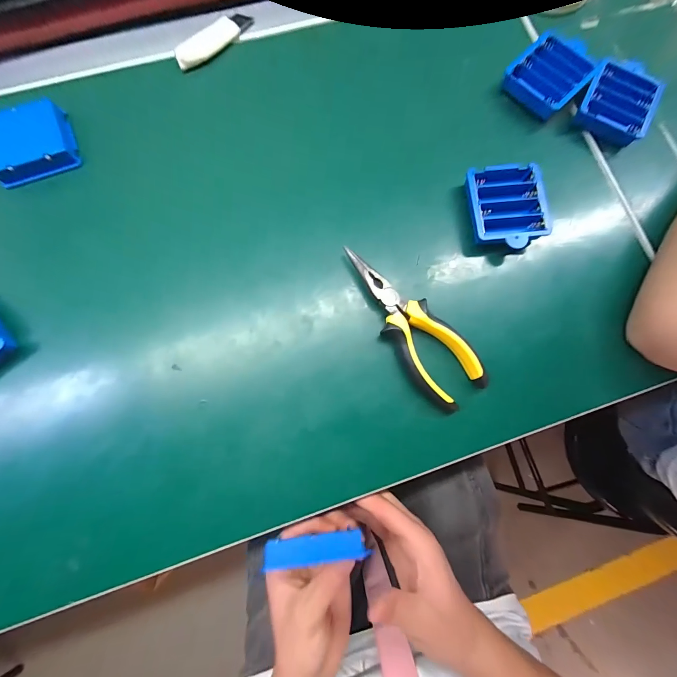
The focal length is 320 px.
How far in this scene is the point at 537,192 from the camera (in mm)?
277

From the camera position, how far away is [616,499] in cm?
61.6

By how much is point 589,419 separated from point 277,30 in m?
0.77

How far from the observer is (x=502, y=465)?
1023 mm

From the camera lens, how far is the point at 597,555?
1.17 meters

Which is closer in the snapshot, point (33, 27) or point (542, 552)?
point (33, 27)

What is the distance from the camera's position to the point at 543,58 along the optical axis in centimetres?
29.9

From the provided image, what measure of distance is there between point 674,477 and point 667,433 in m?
0.06

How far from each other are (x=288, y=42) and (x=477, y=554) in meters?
0.61

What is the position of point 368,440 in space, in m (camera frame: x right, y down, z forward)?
(0.024, 0.082, 0.255)

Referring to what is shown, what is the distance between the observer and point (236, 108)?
0.39 meters

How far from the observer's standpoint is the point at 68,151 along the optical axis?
275mm

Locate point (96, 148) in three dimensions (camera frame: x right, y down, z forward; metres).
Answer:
(-0.276, -0.217, 0.359)

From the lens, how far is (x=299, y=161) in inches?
17.54

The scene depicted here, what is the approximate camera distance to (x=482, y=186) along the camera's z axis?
0.28 metres

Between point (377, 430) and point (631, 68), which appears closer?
point (377, 430)

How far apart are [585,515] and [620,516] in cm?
10.3

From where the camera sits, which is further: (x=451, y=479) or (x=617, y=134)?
(x=451, y=479)

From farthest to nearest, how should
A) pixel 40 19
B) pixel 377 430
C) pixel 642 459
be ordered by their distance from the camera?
pixel 642 459, pixel 40 19, pixel 377 430

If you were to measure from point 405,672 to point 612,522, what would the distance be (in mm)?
646

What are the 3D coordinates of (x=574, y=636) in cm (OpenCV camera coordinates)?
(74.7, 94.2, 99.8)

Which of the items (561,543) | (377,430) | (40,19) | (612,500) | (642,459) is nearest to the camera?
(377,430)

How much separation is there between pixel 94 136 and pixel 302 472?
423 millimetres
